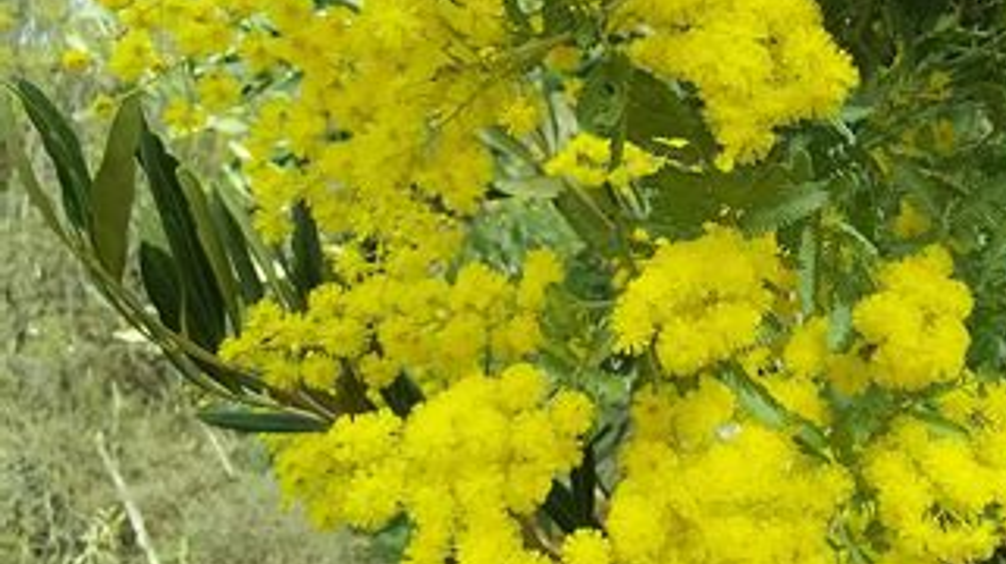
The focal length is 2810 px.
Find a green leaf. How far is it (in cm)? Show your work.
Pixel: (183, 245)
Opposite edges: (145, 126), (214, 349)
Apparent size = √((214 - 145)² + (349 - 126)²) = 233 px
Real size ≈ 10.5 cm
Distance = focal length · real size / apparent size = 2810 · 10.5 / 233 = 126.6 cm
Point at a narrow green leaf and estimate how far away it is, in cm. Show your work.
Pixel: (117, 186)
Opposite edges: (108, 271), (133, 92)
Apparent size = √((133 - 108)² + (271 - 92)²) = 181 px
Real size ≈ 7.7 cm
Distance = focal length · real size / apparent size = 2810 · 7.7 / 181 = 119.5 cm
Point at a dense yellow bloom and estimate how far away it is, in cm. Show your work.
Pixel: (700, 299)
Opposite edges: (615, 343), (778, 252)
Apparent size = √((778 - 615)² + (343 - 252)²) = 187 px
Real size ≈ 6.9 cm
Distance = focal length · real size / apparent size = 2810 · 6.9 / 187 = 103.7 cm
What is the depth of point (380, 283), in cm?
115.0
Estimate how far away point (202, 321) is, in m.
1.266
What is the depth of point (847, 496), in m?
1.052
